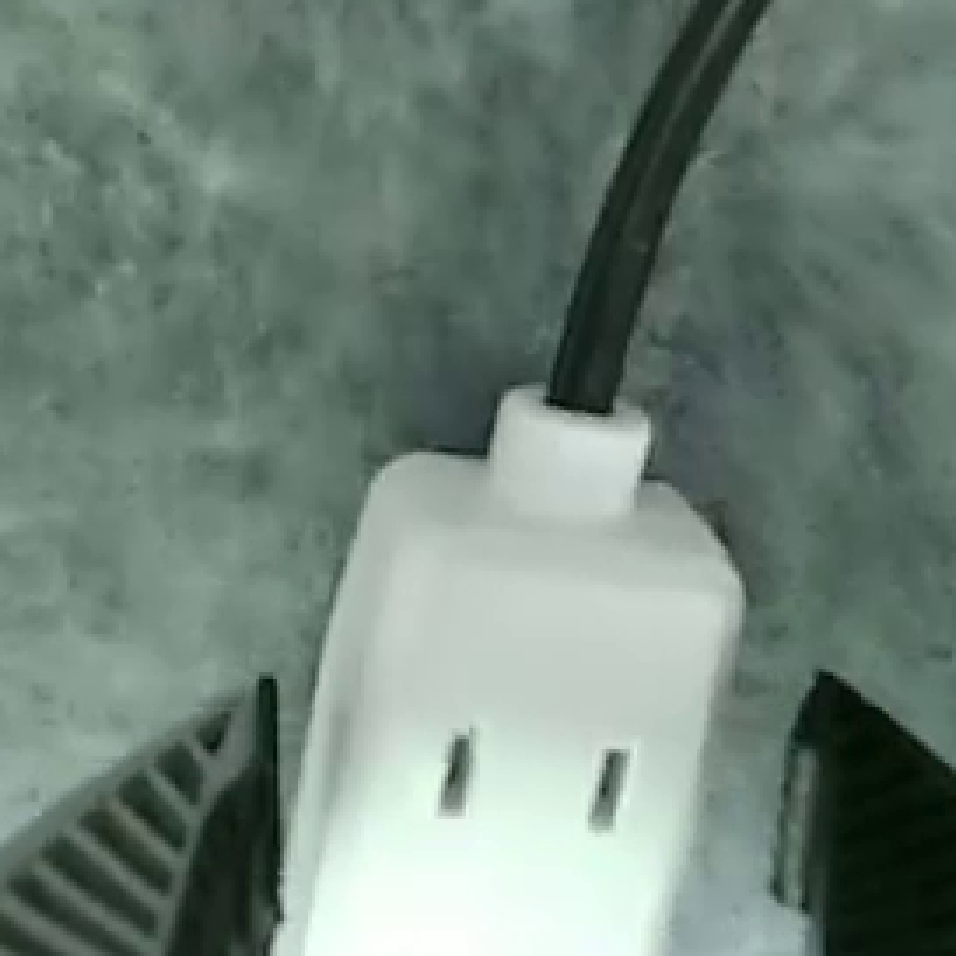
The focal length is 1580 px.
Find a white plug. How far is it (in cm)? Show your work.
Position in the image: (534, 625)
Edge pixels: (311, 711), (702, 792)
Span in pixels = √((702 − 311)² + (792 − 711)²) = 399 px
True span ≈ 3.1 cm
Depth = focal length × true span / span in pixels = 1580 × 3.1 / 399 = 12.3 cm
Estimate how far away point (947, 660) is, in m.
0.145
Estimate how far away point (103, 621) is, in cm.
13.2
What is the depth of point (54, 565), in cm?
12.9
